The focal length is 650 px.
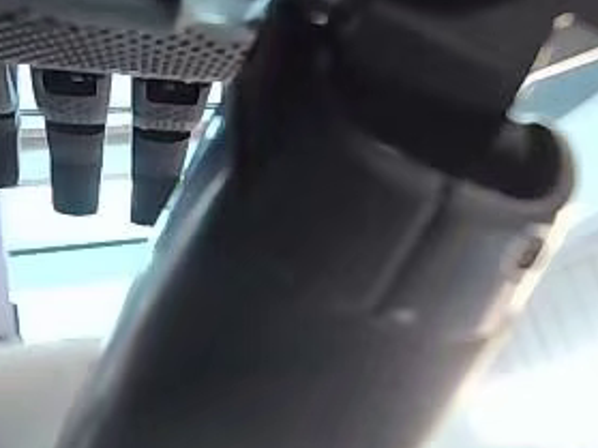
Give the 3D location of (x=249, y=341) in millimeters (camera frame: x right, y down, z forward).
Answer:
(-5, 11, 60)

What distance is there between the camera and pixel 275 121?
2.21 inches

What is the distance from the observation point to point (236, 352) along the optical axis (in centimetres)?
6.1

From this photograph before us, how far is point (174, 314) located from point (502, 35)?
37 mm

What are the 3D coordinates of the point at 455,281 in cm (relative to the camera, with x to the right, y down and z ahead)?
(1.3, 0.5, 5.9)

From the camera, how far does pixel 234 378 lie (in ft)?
0.202

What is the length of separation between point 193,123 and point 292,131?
0.082 meters

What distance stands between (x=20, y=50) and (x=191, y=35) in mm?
25

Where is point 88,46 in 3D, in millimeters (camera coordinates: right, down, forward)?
(-24, -20, 70)

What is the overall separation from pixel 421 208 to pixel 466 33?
0.015 meters

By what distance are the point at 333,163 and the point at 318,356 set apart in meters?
0.019

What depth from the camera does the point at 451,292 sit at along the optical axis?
0.195 ft

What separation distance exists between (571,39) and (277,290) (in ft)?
0.106

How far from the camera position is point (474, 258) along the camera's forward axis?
0.058m

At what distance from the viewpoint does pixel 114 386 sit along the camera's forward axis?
0.066 m

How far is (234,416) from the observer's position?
2.49 inches

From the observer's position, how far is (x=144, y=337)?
63mm

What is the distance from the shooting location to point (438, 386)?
65 mm
